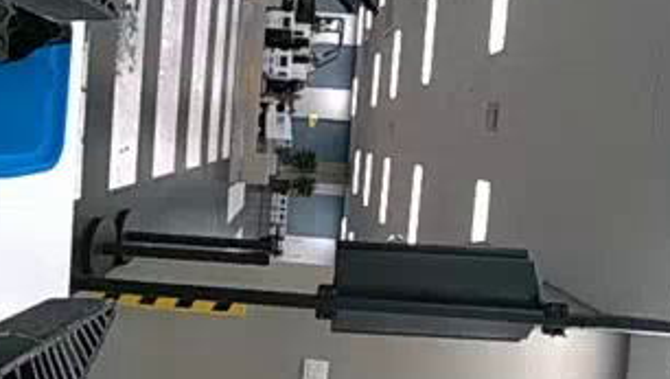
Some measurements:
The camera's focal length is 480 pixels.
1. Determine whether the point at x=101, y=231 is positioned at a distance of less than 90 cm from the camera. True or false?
false
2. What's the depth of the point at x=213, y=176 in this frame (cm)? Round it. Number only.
521
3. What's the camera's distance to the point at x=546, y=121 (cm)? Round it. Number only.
338
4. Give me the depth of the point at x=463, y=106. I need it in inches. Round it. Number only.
199
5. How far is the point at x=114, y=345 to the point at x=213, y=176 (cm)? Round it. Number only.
308
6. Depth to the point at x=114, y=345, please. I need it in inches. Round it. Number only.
90
